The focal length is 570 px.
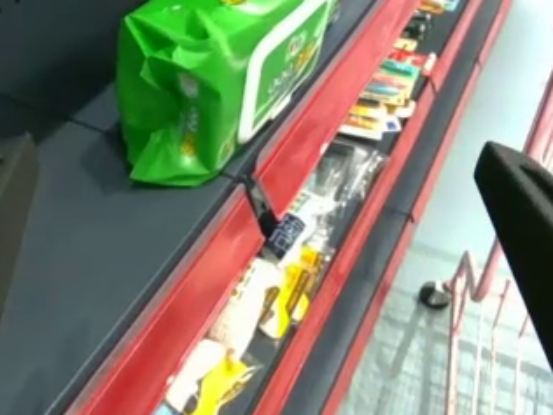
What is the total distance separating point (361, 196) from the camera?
0.946 meters

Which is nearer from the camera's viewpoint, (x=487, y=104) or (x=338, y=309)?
(x=338, y=309)

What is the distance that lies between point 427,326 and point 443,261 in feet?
0.649

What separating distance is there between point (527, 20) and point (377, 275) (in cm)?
151.8

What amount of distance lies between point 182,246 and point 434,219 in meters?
1.350

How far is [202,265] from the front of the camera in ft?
1.103

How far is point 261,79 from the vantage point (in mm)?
339

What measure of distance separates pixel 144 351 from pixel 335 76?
0.279m

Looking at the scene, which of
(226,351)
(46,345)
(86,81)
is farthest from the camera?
(226,351)

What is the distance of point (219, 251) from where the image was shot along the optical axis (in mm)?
348

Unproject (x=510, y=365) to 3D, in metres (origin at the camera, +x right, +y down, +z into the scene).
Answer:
(0.502, 0.339, 1.339)

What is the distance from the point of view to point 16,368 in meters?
0.276

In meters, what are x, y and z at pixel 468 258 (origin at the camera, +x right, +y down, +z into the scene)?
(0.384, 0.100, 1.229)

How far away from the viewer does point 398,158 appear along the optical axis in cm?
105.2

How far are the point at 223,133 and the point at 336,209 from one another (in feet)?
1.919

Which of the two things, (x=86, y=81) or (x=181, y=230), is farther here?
(x=86, y=81)

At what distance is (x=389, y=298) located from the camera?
1.424 metres

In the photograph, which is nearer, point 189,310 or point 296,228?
point 189,310

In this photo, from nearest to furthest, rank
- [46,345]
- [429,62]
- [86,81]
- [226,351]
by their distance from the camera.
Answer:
[46,345] → [86,81] → [226,351] → [429,62]

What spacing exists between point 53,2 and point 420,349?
1091 mm

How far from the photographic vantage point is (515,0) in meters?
2.418

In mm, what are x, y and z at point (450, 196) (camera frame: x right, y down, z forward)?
(474, -31, 1659)

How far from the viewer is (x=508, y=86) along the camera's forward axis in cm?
202.4
